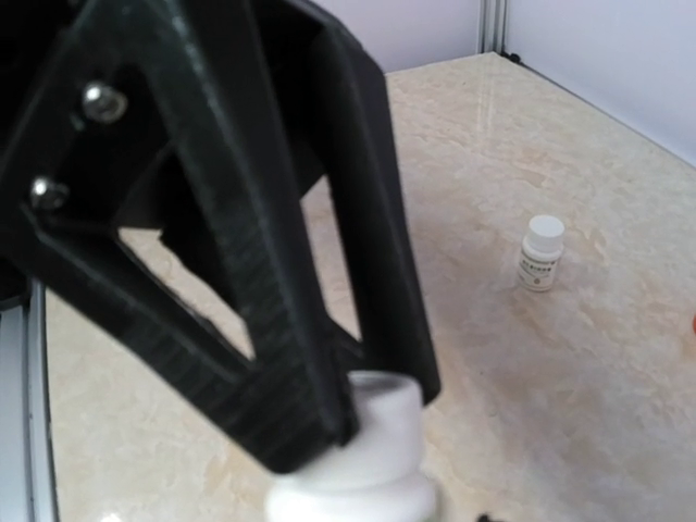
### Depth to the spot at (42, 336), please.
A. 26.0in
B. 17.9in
B. 17.9in

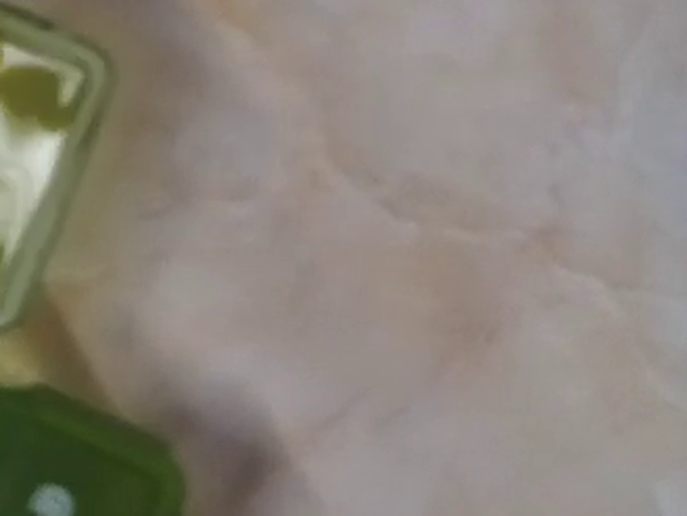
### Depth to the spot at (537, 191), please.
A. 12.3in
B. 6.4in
B. 6.4in

